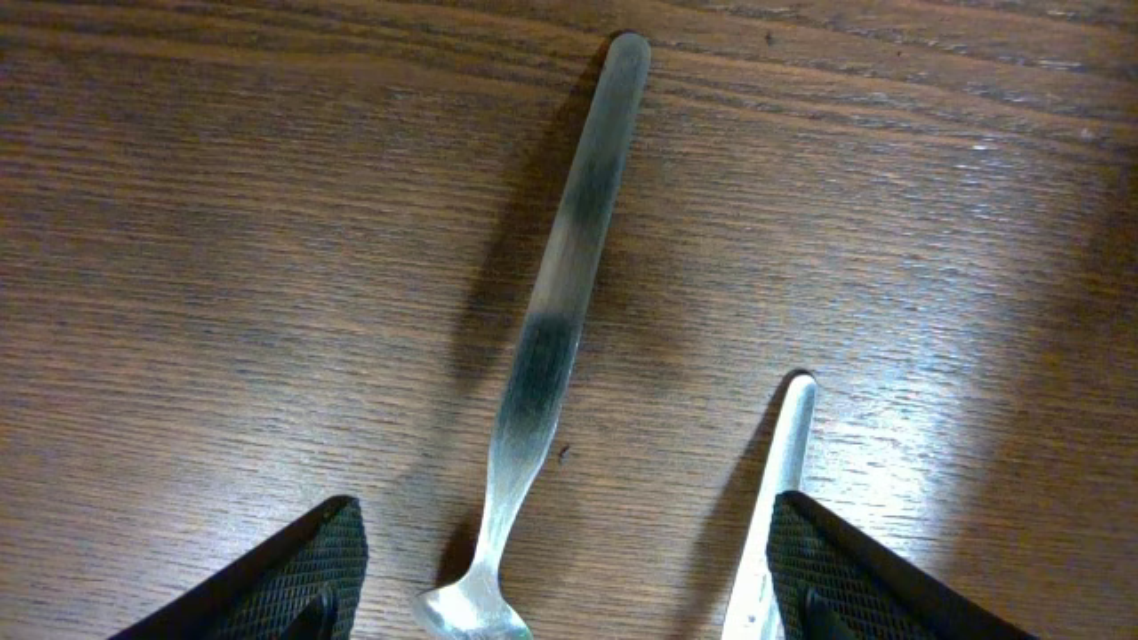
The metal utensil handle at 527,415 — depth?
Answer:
10.4cm
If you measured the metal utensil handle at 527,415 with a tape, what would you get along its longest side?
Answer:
9.8cm
